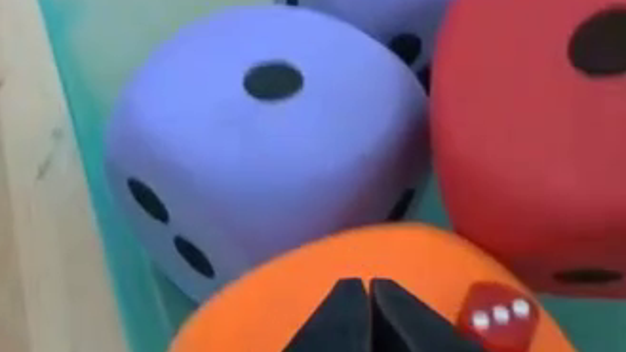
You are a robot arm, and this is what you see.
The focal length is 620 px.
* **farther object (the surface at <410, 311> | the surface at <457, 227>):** the surface at <457, 227>
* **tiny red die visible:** 1
